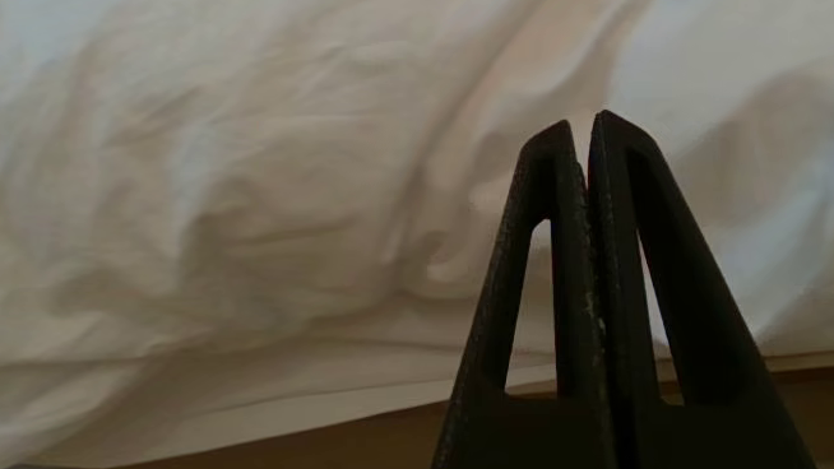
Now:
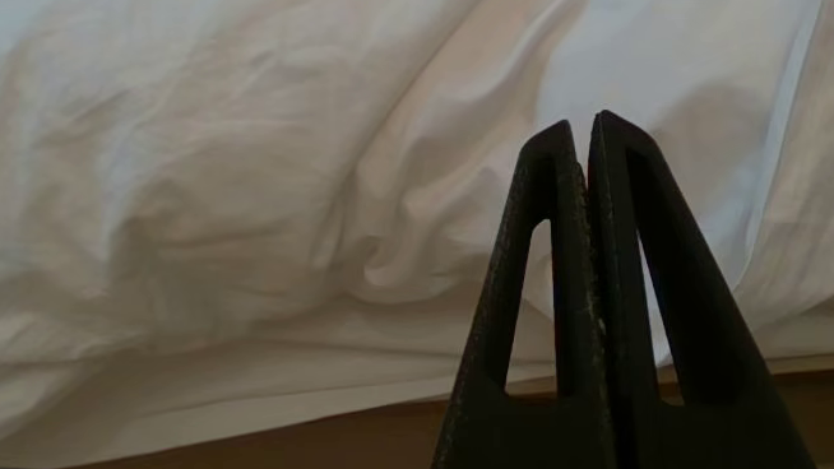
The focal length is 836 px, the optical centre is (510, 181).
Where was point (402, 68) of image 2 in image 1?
[471, 62]
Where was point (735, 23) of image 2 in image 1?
[808, 13]
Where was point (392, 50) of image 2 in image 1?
[461, 44]
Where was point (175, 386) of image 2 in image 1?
[229, 385]
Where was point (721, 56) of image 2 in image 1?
[795, 46]
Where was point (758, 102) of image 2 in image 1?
out of view
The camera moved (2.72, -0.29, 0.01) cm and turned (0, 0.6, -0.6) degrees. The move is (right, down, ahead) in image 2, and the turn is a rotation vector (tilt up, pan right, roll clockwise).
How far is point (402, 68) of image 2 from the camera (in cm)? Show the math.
Match in image 1: (471, 62)
Lens distortion: small
With the camera's turn undone = (471, 62) rotated by (0, -0.6, 0.6) degrees = (463, 61)
Parallax in x = 463 - 402 = 61 px
Pixels from centre = 463 - 510 = -47 px
Depth = (focal length * move right - pixels from centre * move ahead) / parallax = (836 * 2.72 - (-47) * 0.01) / 61 = (2273.92 - (-0.47)) / 61 = 2274.39 / 61 = 37.3 cm
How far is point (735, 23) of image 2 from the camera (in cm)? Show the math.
Match in image 1: (808, 13)
Lens distortion: small
With the camera's turn undone = (808, 13) rotated by (0, -0.6, 0.6) degrees = (800, 17)
Parallax in x = 800 - 735 = 65 px
Pixels from centre = 800 - 510 = 290 px
Depth = (focal length * move right - pixels from centre * move ahead) / parallax = (836 * 2.72 - 290 * 0.01) / 65 = (2273.92 - 2.9) / 65 = 2271.02 / 65 = 34.9 cm
